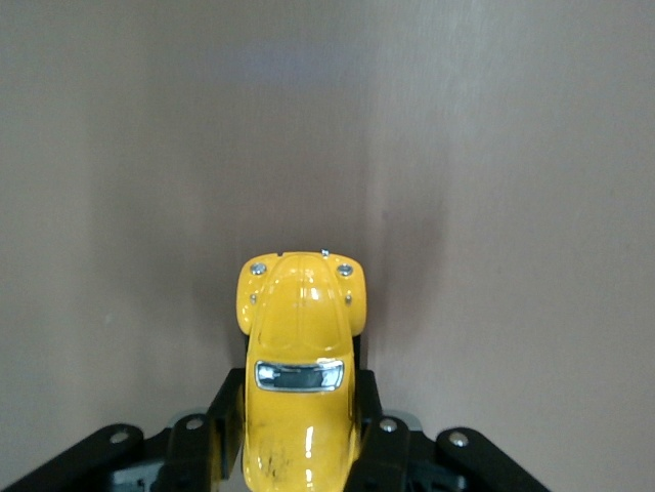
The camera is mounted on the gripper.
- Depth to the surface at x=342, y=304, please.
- Estimated at 13.9 centimetres.
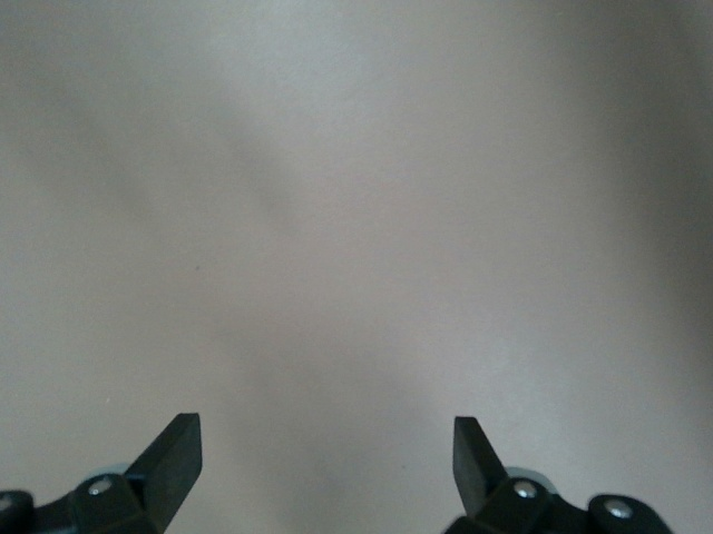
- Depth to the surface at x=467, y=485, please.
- Estimated at 12.7 centimetres.
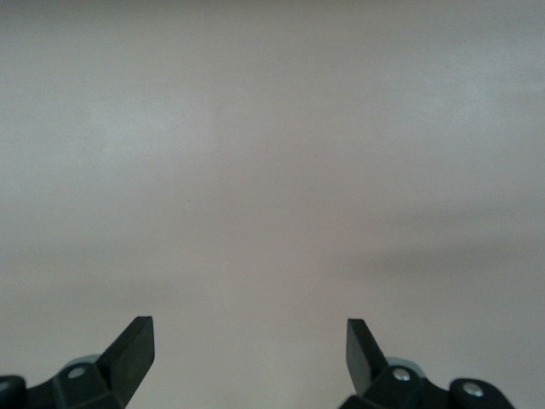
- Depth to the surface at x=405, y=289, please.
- Estimated at 56.5 centimetres.
